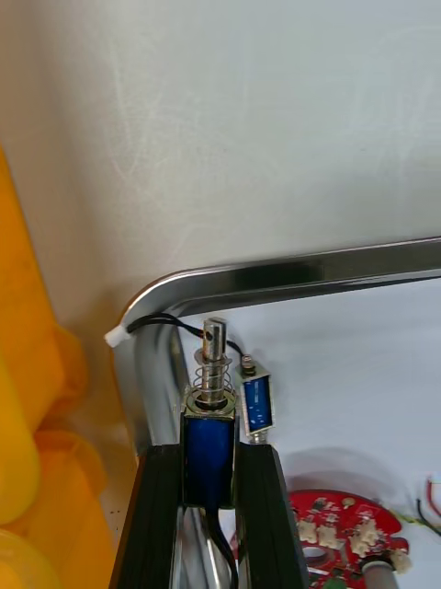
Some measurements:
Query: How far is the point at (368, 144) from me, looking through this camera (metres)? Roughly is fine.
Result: It's about 0.15 metres away.
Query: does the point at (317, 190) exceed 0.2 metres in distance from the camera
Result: no
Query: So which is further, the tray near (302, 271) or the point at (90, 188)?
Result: It would be the point at (90, 188).
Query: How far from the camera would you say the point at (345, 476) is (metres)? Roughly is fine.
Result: Somewhere near 0.19 metres.
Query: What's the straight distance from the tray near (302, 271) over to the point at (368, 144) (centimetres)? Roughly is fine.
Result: Roughly 6 centimetres in a straight line.
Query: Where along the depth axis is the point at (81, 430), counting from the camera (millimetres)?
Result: Its depth is about 192 millimetres.
